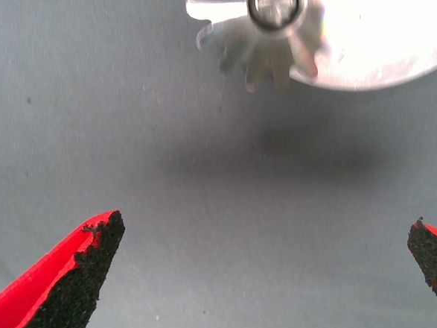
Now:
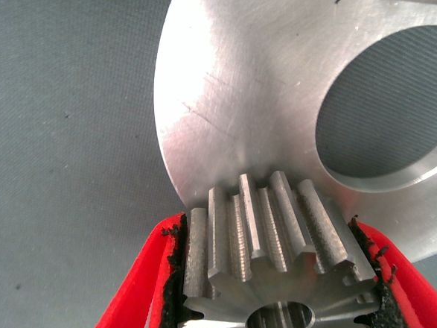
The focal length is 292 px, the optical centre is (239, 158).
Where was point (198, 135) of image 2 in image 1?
out of view
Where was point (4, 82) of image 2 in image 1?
out of view
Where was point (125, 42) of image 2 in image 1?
out of view
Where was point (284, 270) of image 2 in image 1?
out of view
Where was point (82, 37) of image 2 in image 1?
out of view
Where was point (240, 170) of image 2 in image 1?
out of view
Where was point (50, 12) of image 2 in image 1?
out of view
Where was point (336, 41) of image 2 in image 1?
out of view
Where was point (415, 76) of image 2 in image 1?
out of view
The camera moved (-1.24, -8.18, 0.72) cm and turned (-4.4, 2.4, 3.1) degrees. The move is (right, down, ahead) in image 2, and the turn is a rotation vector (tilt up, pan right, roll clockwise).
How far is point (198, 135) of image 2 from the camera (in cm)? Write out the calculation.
In image 1: out of view, so can't triangulate
Estimated depth ≈ 8.2 cm
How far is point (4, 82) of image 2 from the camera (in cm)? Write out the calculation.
In image 1: out of view, so can't triangulate
Estimated depth ≈ 7.1 cm
